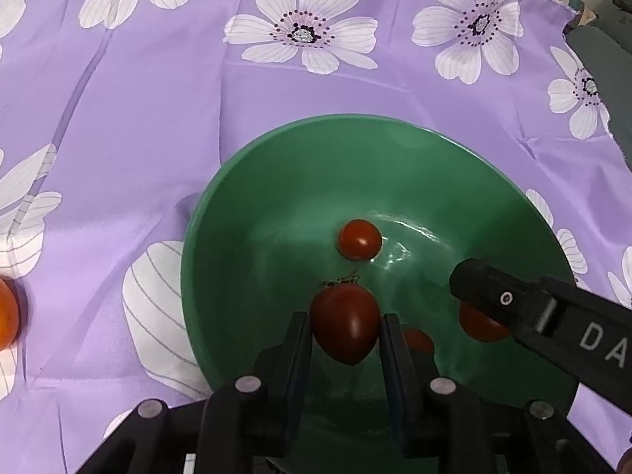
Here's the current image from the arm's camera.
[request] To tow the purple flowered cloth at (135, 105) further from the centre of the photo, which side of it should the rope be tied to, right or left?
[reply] Left
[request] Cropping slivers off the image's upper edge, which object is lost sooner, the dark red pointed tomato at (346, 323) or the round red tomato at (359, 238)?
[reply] The round red tomato
